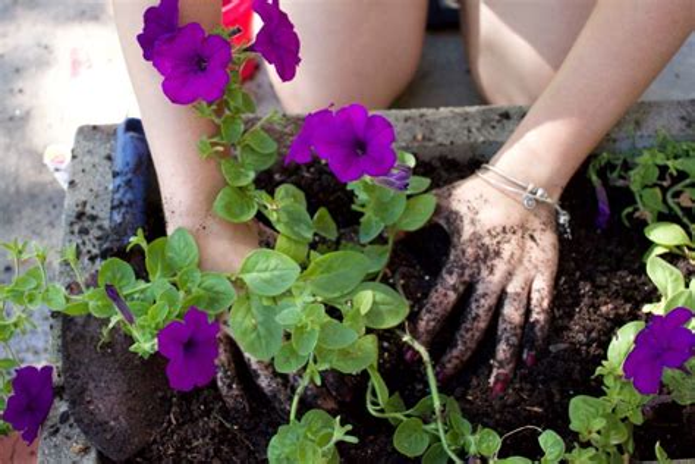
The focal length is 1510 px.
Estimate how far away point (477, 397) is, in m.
0.94
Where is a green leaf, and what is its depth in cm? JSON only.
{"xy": [336, 273], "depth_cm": 89.3}
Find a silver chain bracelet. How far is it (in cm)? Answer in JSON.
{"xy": [527, 194], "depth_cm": 98.9}
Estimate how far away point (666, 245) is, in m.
0.99
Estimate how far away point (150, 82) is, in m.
0.94
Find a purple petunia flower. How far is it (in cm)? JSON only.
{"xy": [189, 350], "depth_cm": 82.5}
